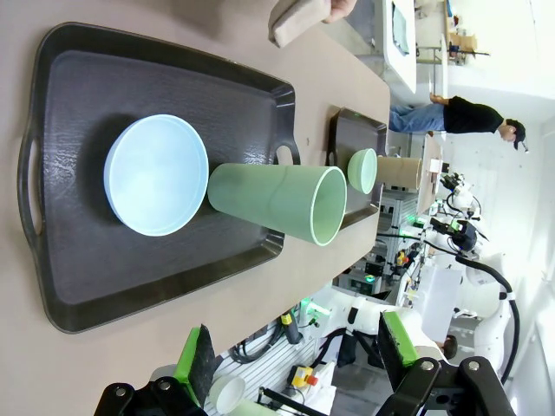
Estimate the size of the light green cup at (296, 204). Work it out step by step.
True span ≈ 17.2 cm
Opposite edges: (210, 202), (345, 206)
Span in the image = √((345 - 210)² + (206 - 202)²) = 135 px
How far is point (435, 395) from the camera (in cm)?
8.2
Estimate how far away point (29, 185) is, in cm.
21.8
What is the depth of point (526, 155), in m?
2.80
